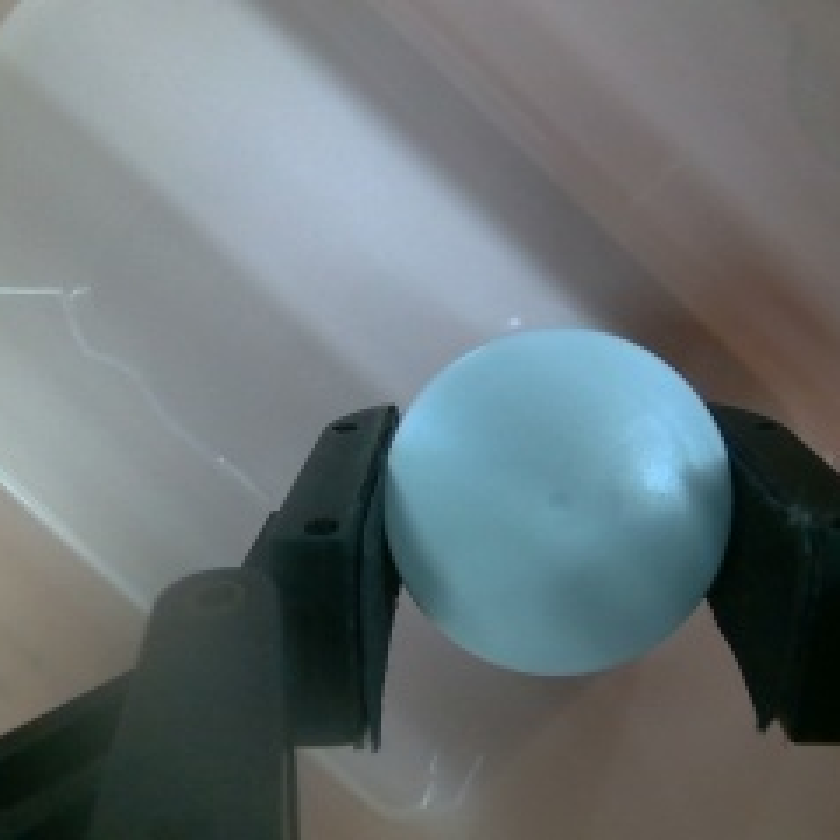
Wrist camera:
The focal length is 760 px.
The direction the pale blue ball must move sideways to be horizontally centred in the image is left.
Pushing the box @ (141, 330) to the pale blue ball moves it, in depth from the camera, closer
To place the box @ (141, 330) at the pale blue ball, the robot would have to move it horizontally to the right in the image.
